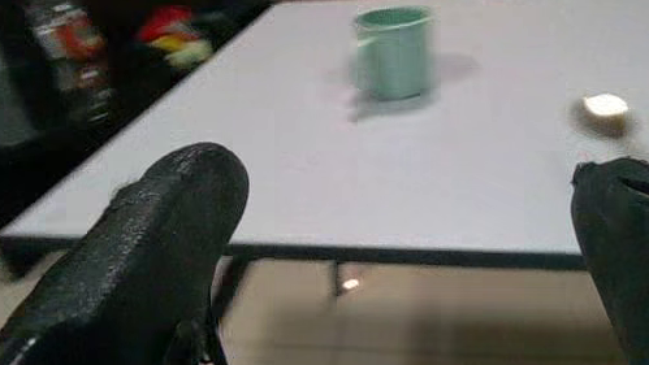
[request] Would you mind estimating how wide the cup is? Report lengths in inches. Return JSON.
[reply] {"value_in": 2.7}
